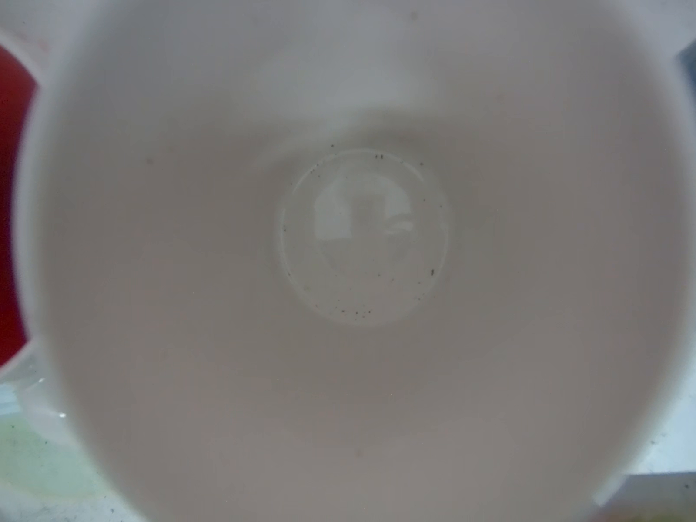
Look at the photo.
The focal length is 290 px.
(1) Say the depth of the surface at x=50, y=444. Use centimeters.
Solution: 17.4 cm.
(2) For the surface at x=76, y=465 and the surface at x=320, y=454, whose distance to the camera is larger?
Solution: The surface at x=76, y=465.
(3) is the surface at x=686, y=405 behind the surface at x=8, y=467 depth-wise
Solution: No.
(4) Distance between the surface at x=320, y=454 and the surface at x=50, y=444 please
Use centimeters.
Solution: 18.7 cm.
